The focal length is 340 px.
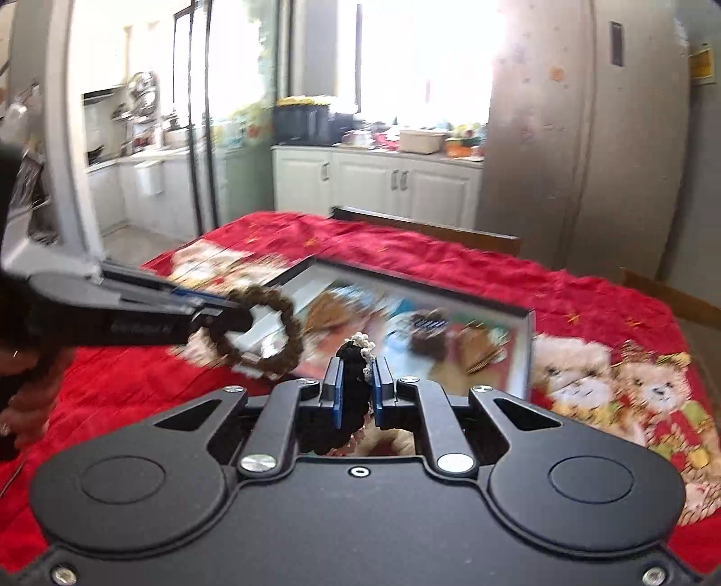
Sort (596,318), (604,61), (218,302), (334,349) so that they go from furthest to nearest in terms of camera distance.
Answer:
(604,61) > (596,318) > (334,349) > (218,302)

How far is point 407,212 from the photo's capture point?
1891 millimetres

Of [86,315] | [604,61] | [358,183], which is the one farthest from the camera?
[358,183]

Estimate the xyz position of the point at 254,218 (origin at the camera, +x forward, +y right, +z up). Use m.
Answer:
(0.752, -0.243, 0.154)

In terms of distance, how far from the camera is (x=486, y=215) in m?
1.36

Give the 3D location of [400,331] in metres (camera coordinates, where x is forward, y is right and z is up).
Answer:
(0.396, 0.050, -0.057)

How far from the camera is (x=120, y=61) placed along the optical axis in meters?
2.41

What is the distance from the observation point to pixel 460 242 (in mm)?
728

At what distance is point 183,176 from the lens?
2.33 meters

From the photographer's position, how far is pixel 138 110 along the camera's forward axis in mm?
2820

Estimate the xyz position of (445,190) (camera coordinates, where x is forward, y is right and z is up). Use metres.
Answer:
(1.736, 0.474, 0.510)

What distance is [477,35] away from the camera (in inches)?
63.28

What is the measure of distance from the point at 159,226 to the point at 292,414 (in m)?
3.34

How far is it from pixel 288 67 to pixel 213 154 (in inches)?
37.44

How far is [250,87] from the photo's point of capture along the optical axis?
193.7cm

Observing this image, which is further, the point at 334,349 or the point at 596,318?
the point at 596,318

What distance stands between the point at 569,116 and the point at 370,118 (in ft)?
4.50

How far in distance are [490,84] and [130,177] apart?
332.6cm

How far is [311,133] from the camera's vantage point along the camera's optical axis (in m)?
1.95

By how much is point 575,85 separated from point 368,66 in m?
1.56

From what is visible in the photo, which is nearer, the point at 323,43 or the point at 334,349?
the point at 334,349

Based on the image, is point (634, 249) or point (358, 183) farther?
point (358, 183)

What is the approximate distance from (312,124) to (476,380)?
1.97 meters
